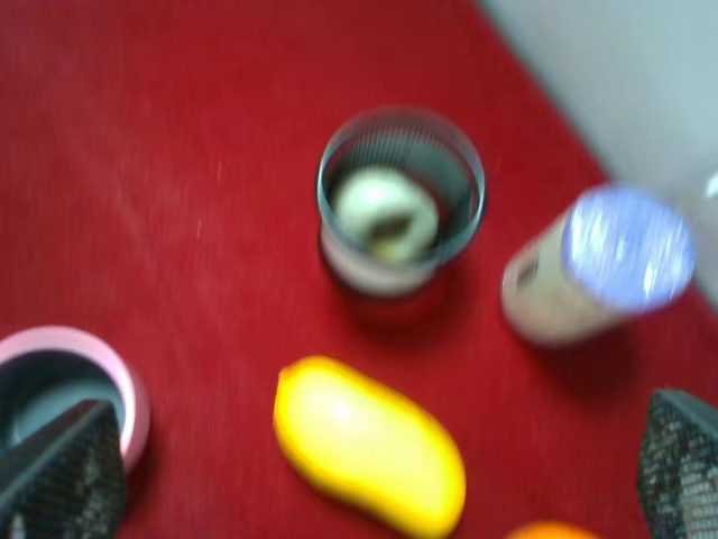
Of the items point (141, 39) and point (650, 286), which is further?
point (141, 39)

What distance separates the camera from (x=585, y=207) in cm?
33.2

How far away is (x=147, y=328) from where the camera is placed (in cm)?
40.9

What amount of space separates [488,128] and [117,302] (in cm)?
26.5

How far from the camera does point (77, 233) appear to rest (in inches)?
16.50

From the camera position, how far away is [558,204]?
17.92 inches

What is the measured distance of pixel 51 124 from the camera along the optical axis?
1.427ft

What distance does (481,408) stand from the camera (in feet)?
1.364

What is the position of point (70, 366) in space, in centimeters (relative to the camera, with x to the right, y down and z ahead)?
(-15.7, 5.2, 37.2)

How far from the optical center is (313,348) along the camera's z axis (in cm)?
41.5

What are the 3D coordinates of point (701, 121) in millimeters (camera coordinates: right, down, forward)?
(195, -86, 396)

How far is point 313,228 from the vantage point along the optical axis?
43.4 cm

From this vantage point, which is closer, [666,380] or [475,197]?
[475,197]

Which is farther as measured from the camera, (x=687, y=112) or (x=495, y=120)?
(x=495, y=120)

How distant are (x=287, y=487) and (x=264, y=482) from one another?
1.4cm

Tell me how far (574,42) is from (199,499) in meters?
0.364

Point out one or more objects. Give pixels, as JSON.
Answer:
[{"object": "black wire-mesh cup", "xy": [401, 201]}]

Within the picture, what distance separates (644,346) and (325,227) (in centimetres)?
22.8
